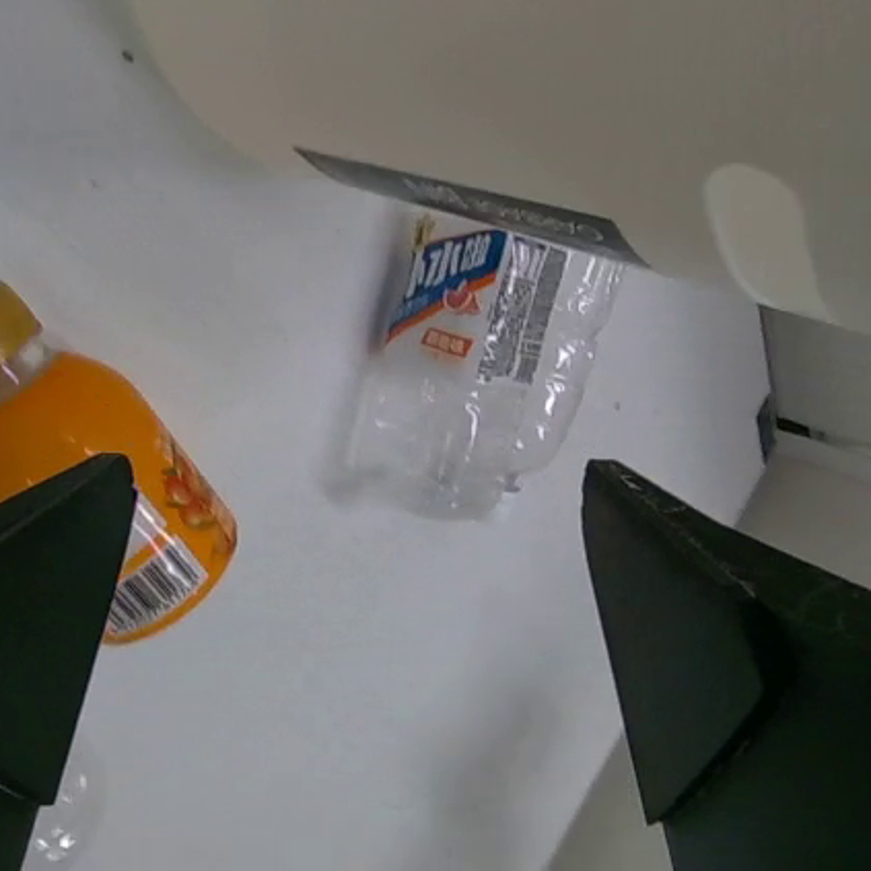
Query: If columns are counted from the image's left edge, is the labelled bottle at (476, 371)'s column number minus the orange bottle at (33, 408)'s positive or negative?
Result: positive
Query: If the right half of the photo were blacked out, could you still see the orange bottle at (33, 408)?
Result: yes
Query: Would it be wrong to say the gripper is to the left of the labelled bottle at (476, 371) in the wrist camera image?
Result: no
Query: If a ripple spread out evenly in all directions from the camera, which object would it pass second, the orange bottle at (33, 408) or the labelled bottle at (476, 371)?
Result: the labelled bottle
